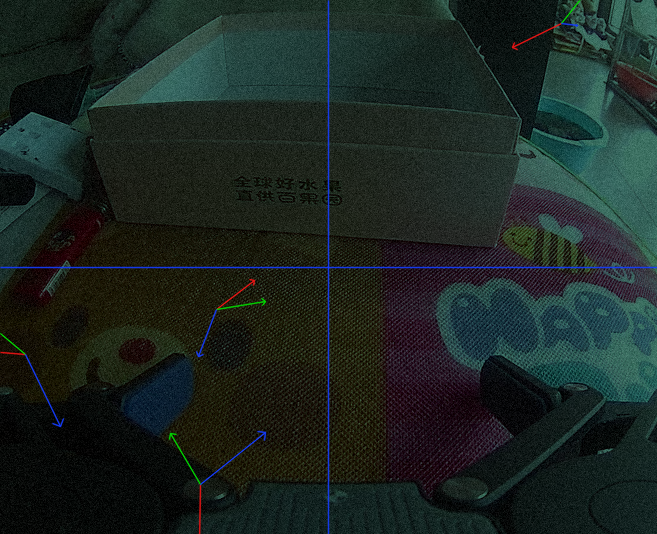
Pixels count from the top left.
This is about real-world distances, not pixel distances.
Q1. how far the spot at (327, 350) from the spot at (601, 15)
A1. Straight line: 3.793 m.

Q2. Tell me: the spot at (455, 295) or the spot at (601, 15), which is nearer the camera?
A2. The spot at (455, 295) is closest.

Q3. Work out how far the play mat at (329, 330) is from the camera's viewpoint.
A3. The camera is 0.169 m from the play mat at (329, 330).

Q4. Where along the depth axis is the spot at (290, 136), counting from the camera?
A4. 0.174 m from the camera.

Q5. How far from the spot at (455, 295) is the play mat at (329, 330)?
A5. Close to 0.056 m.

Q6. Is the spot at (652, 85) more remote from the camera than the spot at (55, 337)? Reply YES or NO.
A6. YES

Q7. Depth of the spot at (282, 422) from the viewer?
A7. 0.141 m from the camera.

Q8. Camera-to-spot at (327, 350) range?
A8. The camera is 0.162 m from the spot at (327, 350).

